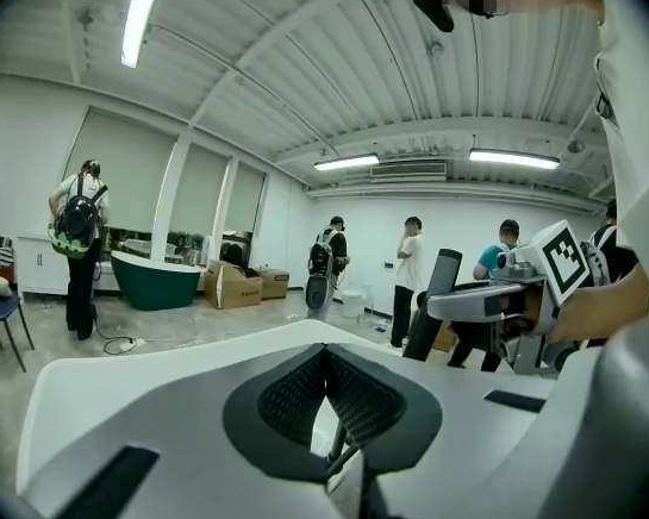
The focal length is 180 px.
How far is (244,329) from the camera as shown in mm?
1987

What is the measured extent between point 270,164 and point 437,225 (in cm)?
348.4

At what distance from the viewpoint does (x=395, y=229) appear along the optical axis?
3401 millimetres

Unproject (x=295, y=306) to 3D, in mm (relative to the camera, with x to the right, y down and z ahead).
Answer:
(-513, 850, 3159)

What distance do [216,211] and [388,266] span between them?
3.388 m

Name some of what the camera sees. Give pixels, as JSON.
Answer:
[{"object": "dark green tub", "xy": [153, 281]}]

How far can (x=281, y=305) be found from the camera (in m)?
3.072

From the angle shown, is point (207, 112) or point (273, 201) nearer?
point (207, 112)

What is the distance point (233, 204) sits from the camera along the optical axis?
10.035 feet

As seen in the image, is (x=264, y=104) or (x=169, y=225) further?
(x=169, y=225)

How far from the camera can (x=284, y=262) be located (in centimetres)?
406.6

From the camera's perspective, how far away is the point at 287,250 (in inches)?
161.47

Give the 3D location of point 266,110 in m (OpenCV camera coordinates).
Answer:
(-0.776, -2.003, 1.923)

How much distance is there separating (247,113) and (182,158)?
1211 millimetres

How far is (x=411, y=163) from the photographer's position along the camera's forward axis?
2.458 metres

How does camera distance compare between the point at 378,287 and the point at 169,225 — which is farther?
the point at 378,287

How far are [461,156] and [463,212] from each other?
1148mm

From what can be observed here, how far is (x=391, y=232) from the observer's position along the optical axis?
344.8 cm
